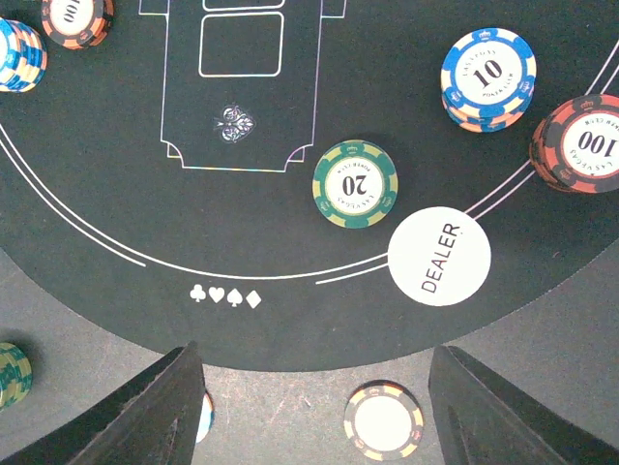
Between the point at x=575, y=207 and the point at x=121, y=82, the one that lies farther from the camera is the point at x=121, y=82.
Of the point at x=388, y=46 and the point at x=128, y=258, the more distant from the viewpoint is the point at x=128, y=258.
Of the white DEALER disc at x=439, y=256 and the point at x=101, y=109, the one sitting further away is the point at x=101, y=109.
The point at x=600, y=401 sits 17.5 cm from the camera.
Relative to the camera, the point at x=437, y=202 sits at a depth of 18.4 cm.
